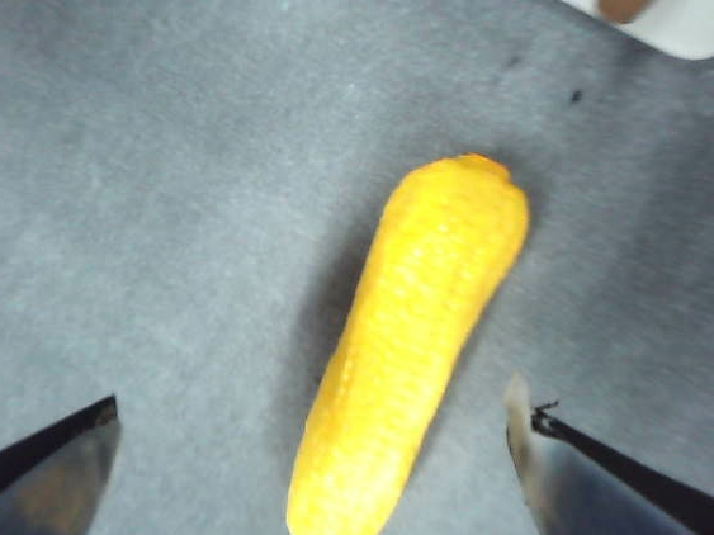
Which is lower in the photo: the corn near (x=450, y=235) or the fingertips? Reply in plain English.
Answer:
The fingertips are lower in the photo.
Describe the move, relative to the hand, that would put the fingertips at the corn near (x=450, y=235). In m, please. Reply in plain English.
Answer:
About 0.038 metres to the right, 0.032 metres up and 0.042 metres forward.
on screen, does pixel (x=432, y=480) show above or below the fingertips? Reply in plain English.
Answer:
In the image, pixel (x=432, y=480) is below the fingertips.
